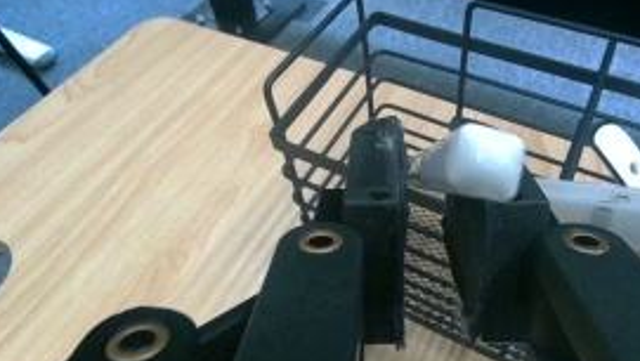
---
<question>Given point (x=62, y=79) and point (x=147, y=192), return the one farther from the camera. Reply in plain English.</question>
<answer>Looks like point (x=62, y=79).</answer>
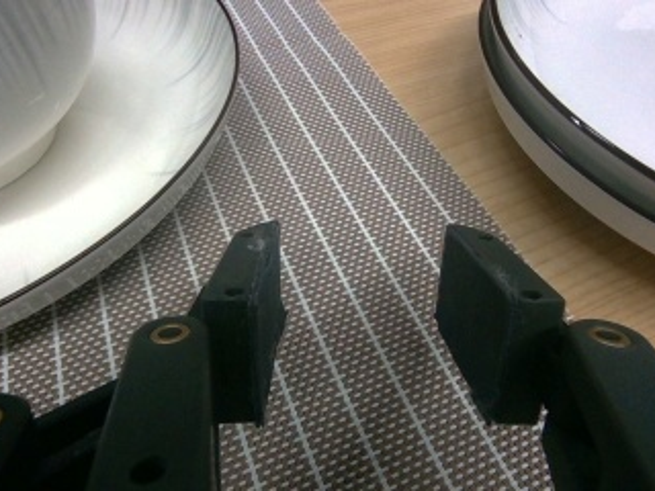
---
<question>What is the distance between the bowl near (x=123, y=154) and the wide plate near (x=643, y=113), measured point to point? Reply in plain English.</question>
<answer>I get 17.1 centimetres.</answer>
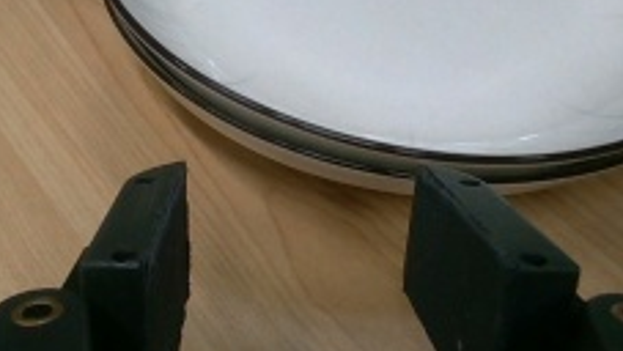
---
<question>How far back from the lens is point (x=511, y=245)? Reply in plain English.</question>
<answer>Approximately 7.6 centimetres.</answer>
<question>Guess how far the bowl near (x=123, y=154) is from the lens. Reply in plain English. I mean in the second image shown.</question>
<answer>Depth: 14.3 centimetres.</answer>
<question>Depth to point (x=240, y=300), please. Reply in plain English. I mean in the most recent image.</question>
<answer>It's 14.0 centimetres away.</answer>
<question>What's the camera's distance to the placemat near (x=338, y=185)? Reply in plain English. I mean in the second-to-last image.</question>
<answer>It's 14.4 centimetres away.</answer>
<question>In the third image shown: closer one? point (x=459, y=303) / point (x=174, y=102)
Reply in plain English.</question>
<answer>Point (x=459, y=303), by the look of it.</answer>
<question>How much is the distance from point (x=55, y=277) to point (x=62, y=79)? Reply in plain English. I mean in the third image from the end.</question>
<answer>My estimate is 129.3 centimetres.</answer>
